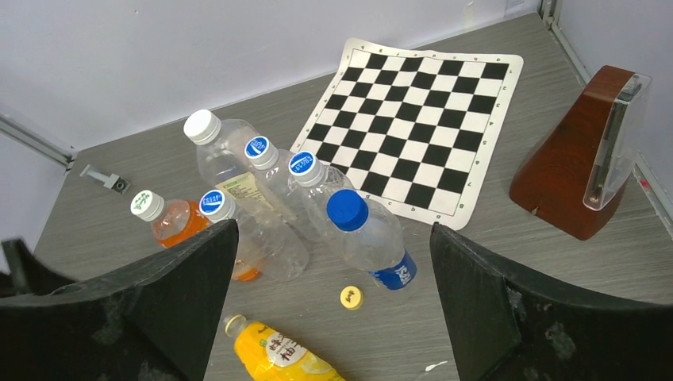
Input: which one is more distant the wooden metronome or the blue cap located at [347, 205]
Output: The wooden metronome.
Input: what is distance of the yellow bottle to the camera
Answer in metres.
Output: About 0.405 meters.
Input: Do you know how wide the blue cap located at [347, 205] is, in metres?
Output: About 0.033 meters.
